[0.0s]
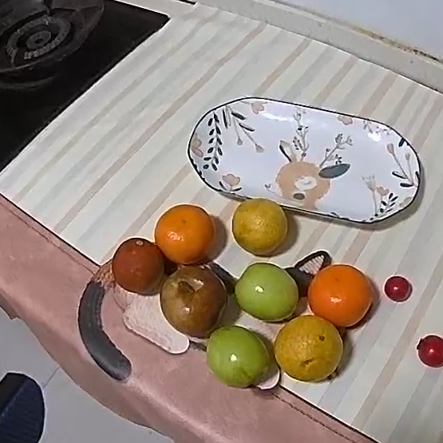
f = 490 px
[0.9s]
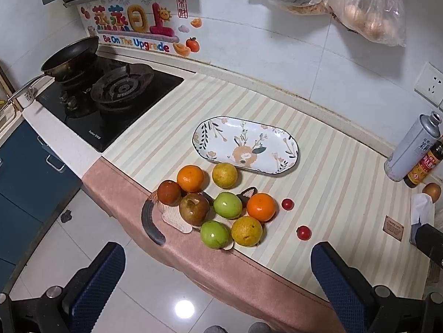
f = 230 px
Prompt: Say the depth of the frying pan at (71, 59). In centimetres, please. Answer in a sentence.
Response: I'd estimate 71 cm.

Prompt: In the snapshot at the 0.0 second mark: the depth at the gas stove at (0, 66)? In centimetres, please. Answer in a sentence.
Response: The camera is 68 cm from the gas stove at (0, 66).

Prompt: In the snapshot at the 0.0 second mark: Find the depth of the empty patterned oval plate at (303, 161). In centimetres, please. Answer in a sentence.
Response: The camera is 59 cm from the empty patterned oval plate at (303, 161).

